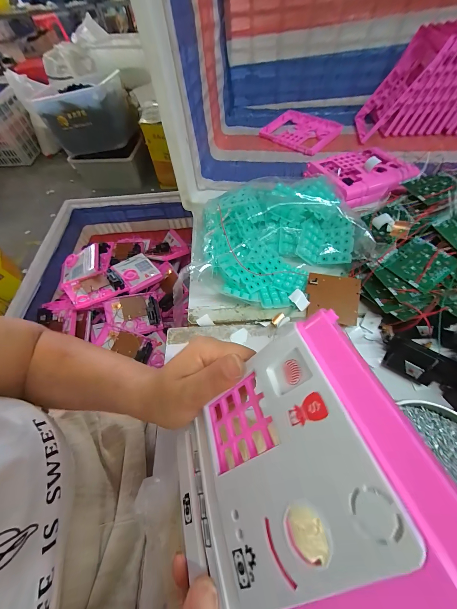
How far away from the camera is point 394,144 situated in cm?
58.2

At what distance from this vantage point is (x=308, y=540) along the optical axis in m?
0.109

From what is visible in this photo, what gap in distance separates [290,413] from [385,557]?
0.060 meters

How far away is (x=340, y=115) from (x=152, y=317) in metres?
0.805

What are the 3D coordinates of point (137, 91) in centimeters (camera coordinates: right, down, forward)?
(-61.2, -143.3, 161.2)

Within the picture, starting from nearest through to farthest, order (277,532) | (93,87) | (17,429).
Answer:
(277,532) → (17,429) → (93,87)

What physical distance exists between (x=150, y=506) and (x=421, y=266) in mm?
435

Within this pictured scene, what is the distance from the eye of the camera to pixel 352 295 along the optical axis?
357 millimetres

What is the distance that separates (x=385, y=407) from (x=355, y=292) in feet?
0.916

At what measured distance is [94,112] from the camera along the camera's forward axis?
54.26 inches

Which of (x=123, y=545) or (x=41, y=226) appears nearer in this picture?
(x=123, y=545)

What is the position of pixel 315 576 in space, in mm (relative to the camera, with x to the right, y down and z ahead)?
(37, 116, 102)

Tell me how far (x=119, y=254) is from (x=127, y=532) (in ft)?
2.741

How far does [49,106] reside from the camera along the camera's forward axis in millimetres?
1332

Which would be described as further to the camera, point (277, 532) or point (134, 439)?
point (134, 439)

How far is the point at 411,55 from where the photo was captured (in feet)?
1.704

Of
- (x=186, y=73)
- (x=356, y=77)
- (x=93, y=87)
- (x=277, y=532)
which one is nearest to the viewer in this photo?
(x=277, y=532)

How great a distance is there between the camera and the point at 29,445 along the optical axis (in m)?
0.198

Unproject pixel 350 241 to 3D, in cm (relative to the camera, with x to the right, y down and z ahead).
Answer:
(19.3, -9.9, 37.9)

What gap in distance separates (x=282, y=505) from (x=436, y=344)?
334 mm

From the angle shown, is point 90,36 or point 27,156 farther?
point 27,156

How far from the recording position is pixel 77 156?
1.570 m

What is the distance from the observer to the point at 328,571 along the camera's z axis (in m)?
0.100
